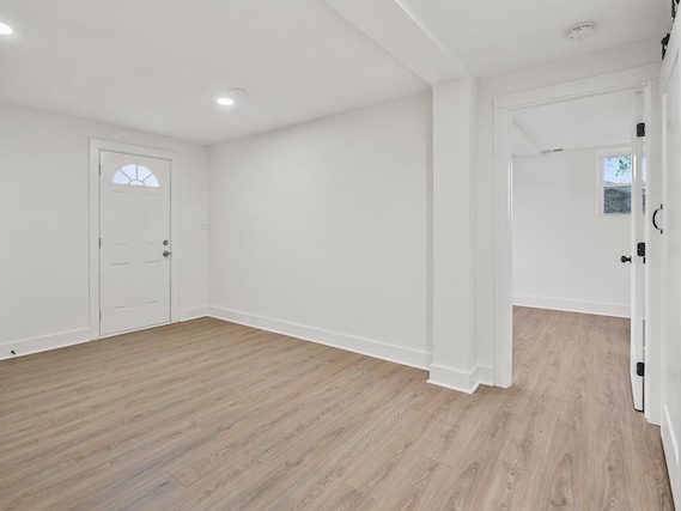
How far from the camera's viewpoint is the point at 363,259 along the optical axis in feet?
12.4

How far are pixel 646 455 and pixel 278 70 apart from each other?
332 cm

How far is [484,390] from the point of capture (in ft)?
9.62

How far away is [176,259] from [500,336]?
3.97 m

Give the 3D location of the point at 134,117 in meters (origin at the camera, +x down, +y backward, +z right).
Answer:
(-1.45, -3.97, -2.18)

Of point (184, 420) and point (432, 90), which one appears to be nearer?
point (184, 420)

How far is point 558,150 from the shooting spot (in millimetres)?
5889

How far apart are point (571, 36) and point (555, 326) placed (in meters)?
3.62

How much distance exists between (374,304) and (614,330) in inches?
122

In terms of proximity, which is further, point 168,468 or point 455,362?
point 455,362

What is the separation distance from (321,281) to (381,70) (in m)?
2.14

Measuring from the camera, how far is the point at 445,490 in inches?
71.7

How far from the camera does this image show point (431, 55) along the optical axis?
2.52 m

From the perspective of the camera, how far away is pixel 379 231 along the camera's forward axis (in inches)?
144

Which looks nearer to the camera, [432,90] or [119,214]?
[432,90]

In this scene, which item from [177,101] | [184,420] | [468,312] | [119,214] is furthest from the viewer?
[119,214]

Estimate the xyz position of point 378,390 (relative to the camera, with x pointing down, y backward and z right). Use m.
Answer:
(1.02, -2.91, 0.29)

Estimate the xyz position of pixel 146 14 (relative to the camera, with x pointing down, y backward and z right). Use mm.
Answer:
(-1380, -2160, -1114)

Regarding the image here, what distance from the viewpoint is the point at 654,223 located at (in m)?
2.32

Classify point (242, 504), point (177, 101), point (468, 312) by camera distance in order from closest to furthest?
point (242, 504) < point (468, 312) < point (177, 101)

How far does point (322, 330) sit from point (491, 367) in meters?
1.74

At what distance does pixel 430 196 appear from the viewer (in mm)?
3336

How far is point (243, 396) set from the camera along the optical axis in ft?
9.13
